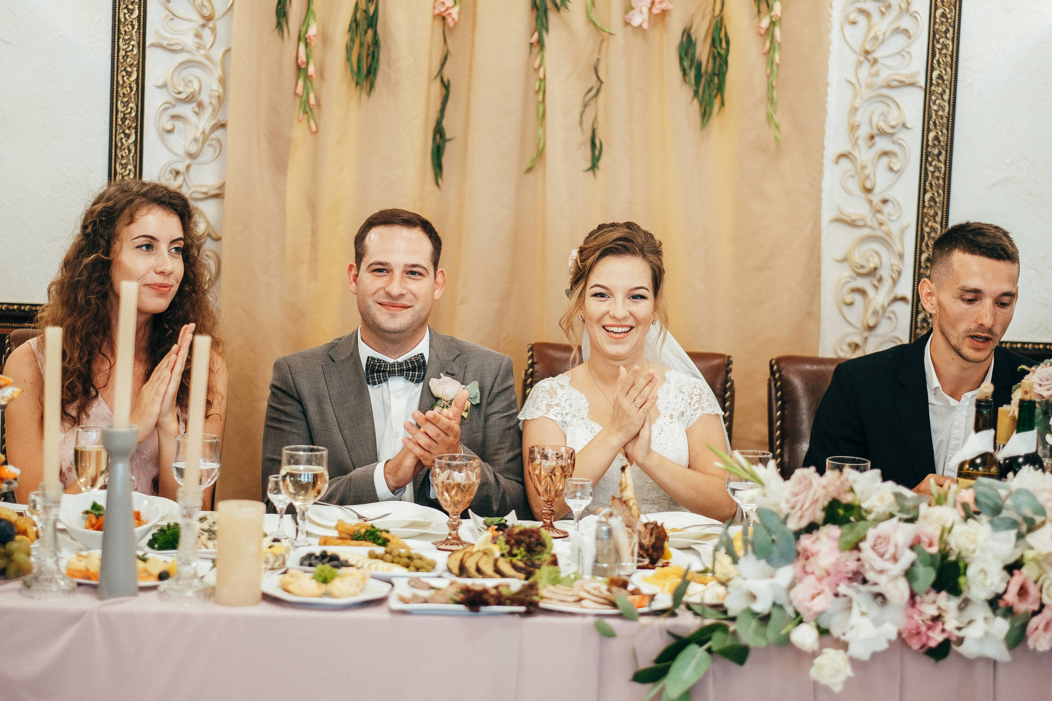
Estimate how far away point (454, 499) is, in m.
4.281
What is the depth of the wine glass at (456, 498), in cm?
432.4
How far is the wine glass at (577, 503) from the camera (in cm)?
430.0
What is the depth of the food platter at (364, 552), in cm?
406.6
